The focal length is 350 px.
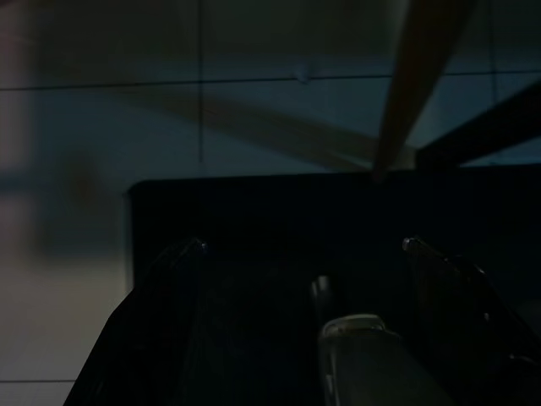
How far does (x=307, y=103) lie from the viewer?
0.69m

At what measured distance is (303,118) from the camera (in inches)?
27.10

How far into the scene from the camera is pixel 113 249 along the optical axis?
675mm

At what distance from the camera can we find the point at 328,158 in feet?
2.23

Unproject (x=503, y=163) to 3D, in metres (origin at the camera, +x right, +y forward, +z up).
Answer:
(0.456, 0.679, 0.072)

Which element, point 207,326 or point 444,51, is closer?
point 444,51

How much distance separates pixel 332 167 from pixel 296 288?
247 millimetres

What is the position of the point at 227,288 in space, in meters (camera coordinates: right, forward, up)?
(-0.089, 0.666, -0.170)

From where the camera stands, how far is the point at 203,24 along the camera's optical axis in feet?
2.34

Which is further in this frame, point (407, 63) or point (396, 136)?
point (396, 136)

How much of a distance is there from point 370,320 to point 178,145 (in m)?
0.50

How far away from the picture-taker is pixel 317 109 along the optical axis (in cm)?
69.0

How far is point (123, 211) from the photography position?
679 millimetres

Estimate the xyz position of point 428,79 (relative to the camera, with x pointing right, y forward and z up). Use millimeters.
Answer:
(152, 338, 119)

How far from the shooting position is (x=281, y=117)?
0.69 metres

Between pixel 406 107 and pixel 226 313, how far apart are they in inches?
19.13

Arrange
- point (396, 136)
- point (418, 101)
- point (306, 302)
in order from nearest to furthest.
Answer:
point (418, 101) < point (396, 136) < point (306, 302)

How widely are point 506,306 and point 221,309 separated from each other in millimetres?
638

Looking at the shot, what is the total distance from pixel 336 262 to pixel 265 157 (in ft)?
0.81

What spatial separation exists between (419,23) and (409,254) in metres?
0.27

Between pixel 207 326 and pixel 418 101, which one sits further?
pixel 207 326

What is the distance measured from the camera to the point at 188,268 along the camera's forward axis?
0.305 ft

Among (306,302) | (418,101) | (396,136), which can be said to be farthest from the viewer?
(306,302)
